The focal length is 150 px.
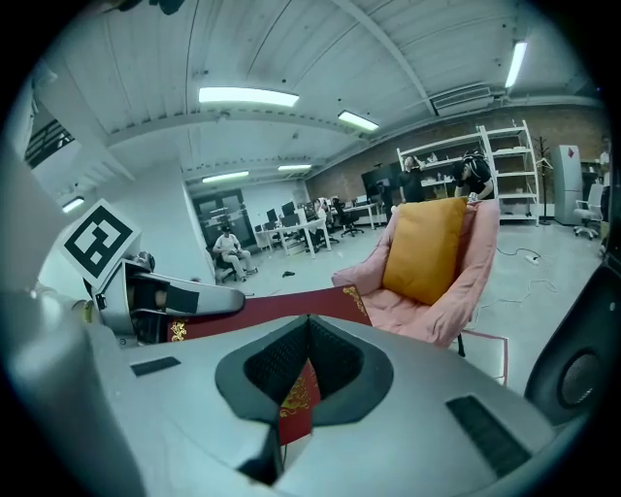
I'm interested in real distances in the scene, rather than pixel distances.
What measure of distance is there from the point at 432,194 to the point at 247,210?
5.511 metres

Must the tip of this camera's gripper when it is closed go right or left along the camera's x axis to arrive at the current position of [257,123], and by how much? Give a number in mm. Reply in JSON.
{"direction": "left", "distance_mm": 930}

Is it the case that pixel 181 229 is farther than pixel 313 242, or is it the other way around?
pixel 313 242

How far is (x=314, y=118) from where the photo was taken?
2424 millimetres

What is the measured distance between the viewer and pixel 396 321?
0.544 metres

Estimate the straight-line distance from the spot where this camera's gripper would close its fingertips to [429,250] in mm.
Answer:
683

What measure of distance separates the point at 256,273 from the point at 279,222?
1.390 metres

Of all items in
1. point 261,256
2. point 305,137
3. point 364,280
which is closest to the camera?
point 364,280

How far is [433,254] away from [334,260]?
208.5 centimetres

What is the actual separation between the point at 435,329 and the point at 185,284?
504mm

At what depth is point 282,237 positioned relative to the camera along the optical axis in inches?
149.98

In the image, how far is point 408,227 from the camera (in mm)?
674

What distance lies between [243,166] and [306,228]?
256.5 cm

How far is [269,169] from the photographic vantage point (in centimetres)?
443.0

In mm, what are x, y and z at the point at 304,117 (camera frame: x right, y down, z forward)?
(-132, -2506, 2316)

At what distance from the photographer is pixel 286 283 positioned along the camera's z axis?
2175 mm

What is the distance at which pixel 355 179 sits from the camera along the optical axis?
4484 mm

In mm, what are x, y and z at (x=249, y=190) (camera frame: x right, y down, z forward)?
(-2239, -2044, 4957)

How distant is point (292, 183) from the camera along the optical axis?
5623mm

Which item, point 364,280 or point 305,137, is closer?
point 364,280

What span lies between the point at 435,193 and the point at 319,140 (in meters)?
3.123

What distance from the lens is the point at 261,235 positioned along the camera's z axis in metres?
5.168

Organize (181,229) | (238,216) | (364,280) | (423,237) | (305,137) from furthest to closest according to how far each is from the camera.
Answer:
1. (238,216)
2. (305,137)
3. (181,229)
4. (364,280)
5. (423,237)

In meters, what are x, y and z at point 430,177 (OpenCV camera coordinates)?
(2.708, -1.574, 2.599)

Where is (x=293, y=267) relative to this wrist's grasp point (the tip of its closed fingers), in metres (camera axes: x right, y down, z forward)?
(-0.328, 0.350, 2.671)

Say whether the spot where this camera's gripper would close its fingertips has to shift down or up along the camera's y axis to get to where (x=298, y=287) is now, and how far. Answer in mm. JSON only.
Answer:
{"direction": "down", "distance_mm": 516}

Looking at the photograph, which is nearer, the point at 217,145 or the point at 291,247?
the point at 217,145
